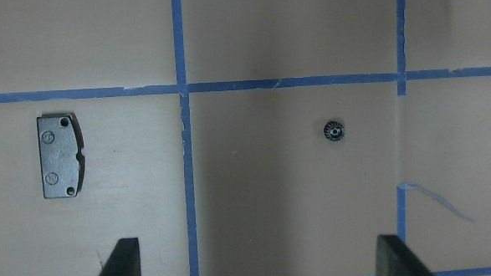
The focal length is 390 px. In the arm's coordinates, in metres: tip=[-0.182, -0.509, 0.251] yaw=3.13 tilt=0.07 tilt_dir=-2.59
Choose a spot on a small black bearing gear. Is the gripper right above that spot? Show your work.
Small black bearing gear: at (334, 129)
Spot straight below the gripper: (224, 139)
Gap right in the image ≈ 0.122 m
Gap up in the image ≈ 0.007 m
Image right, in the arm's axes = (cos(yaw), sin(yaw)) = (cos(3.13), sin(3.13)) = (-1.000, 0.012)
Image up, in the arm's axes = (-sin(yaw), cos(yaw)) = (-0.012, -1.000)
Move = gap right × image right + gap up × image up = 0.122 × (-1.000, 0.012) + 0.007 × (-0.012, -1.000) = (-0.122, -0.006) m
New position = tip + move = (-0.182, -0.509) + (-0.122, -0.006) = (-0.304, -0.515) m
Distance to move = √((-0.122)² + (-0.006)²) = 0.122 m
Lined up (within 0.02 m)? 0.122 ≥ 0.02, so no
